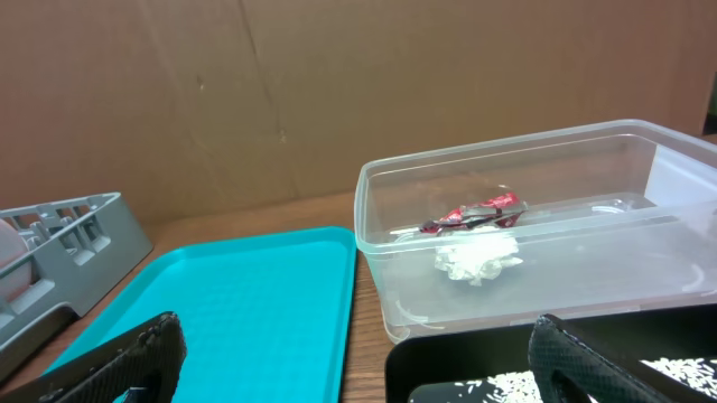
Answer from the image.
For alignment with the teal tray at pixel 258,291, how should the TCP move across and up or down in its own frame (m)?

Left 0.117 m and down 0.207 m.

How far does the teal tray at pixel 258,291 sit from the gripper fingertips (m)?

Roughly 0.363 m.

